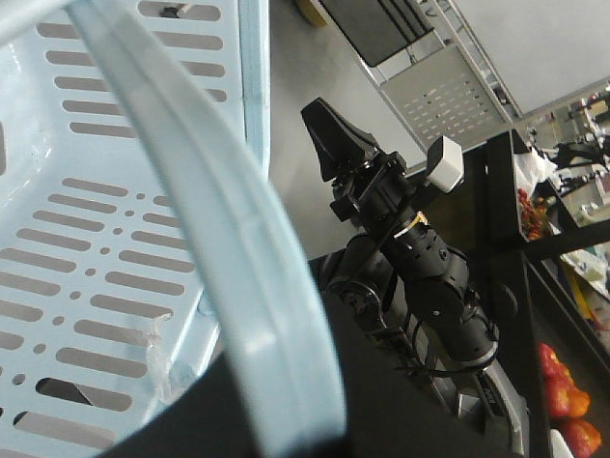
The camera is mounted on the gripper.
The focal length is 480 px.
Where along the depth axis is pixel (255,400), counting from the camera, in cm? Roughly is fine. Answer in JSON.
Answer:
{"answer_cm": 8}
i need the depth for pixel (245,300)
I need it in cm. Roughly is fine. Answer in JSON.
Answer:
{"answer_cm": 7}
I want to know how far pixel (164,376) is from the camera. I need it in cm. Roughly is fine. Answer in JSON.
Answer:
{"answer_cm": 24}
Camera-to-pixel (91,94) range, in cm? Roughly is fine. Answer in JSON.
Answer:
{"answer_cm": 32}
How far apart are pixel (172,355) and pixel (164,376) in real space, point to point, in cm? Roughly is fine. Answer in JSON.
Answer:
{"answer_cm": 1}
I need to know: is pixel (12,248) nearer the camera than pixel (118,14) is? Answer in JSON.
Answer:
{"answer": false}
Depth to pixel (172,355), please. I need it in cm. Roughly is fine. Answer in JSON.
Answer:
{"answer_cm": 25}
